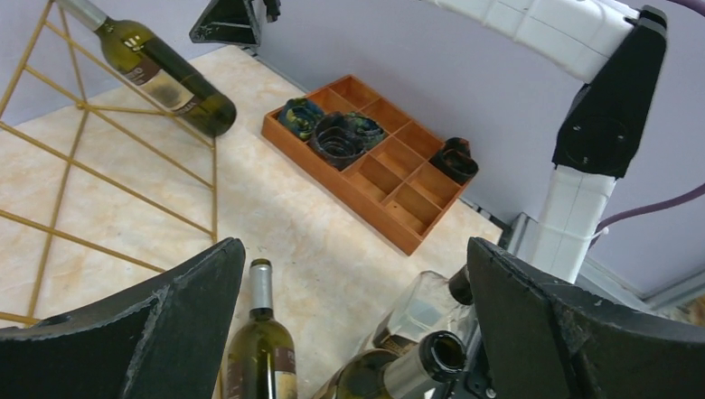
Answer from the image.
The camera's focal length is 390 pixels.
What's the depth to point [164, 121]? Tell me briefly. The distance between the lens and point [164, 121] is 66.3cm.
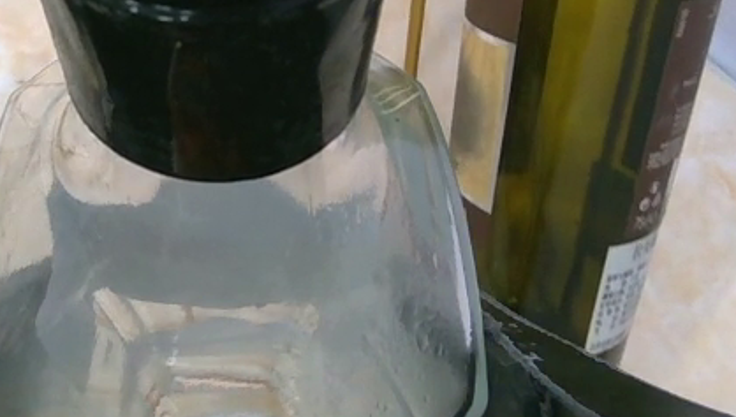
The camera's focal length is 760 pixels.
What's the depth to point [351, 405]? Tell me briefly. The distance between the lens and point [351, 405] is 8.7cm.
